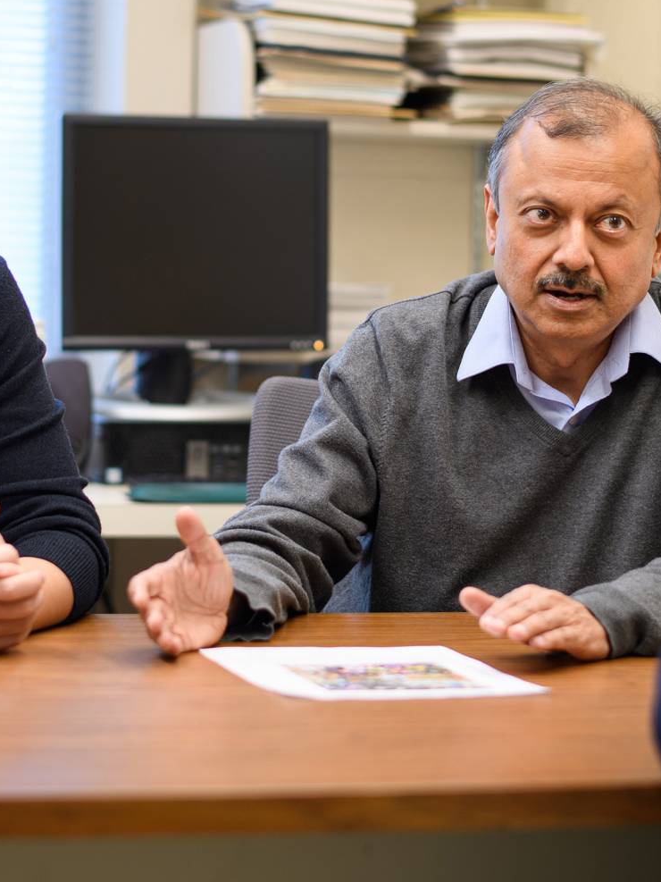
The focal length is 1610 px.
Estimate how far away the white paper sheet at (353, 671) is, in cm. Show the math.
Edge pixels: (201, 652), (546, 691)
Real size ≈ 28.7 cm
Apparent size = sqrt((546 - 201)^2 + (691 - 652)^2) = 347 px
Distance = focal length * real size / apparent size = 1610 * 28.7 / 347 = 133.2 cm
